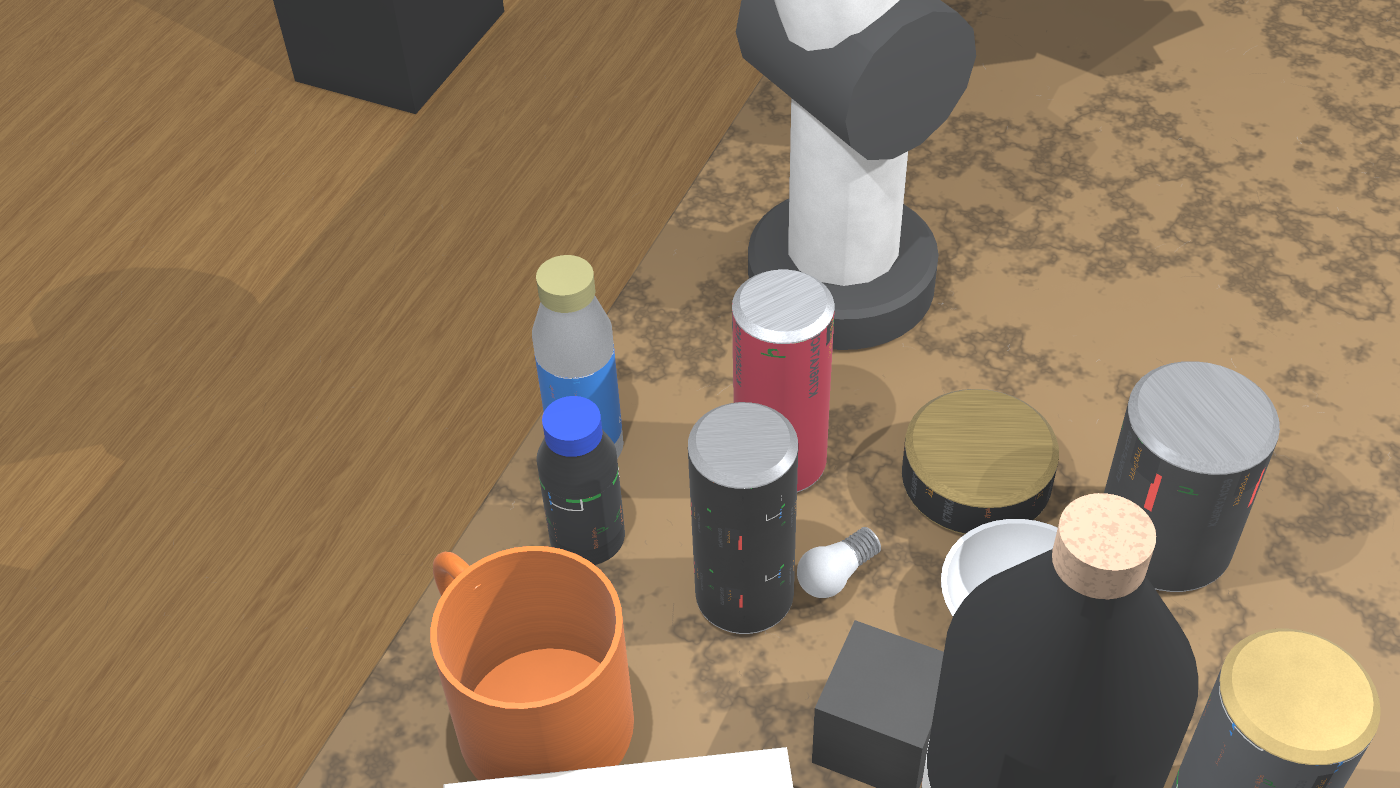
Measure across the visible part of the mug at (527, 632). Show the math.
True span ≈ 10.8 cm
Edge pixels: (518, 547), (542, 773)
Apparent span = √((542 − 518)² + (773 − 547)²) = 227 px
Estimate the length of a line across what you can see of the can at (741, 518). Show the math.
True span ≈ 5.1 cm
Edge pixels: (691, 518), (795, 518)
Apparent span = 795 − 691 = 104 px
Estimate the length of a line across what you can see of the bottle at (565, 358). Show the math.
True span ≈ 4.2 cm
Edge pixels: (536, 362), (614, 354)
Apparent span = √((614 − 536)² + (362 − 354)²) = 78 px
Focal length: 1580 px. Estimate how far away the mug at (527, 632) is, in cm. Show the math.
Distance = focal length × true span / apparent span = 1580 × 10.8 / 227 = 75.2 cm
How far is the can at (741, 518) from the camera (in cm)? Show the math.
Distance = focal length × true span / apparent span = 1580 × 5.1 / 104 = 77.5 cm
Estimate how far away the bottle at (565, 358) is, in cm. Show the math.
Distance = focal length × true span / apparent span = 1580 × 4.2 / 78 = 85.1 cm
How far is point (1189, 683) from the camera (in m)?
0.54
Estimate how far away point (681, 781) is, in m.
0.74
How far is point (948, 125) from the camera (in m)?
1.11
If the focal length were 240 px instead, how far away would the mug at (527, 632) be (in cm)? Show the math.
Distance = focal length × true span / apparent span = 240 × 10.8 / 227 = 11.4 cm
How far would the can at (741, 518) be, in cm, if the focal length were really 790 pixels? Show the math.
Distance = focal length × true span / apparent span = 790 × 5.1 / 104 = 38.7 cm
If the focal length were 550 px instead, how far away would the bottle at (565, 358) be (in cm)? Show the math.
Distance = focal length × true span / apparent span = 550 × 4.2 / 78 = 29.6 cm
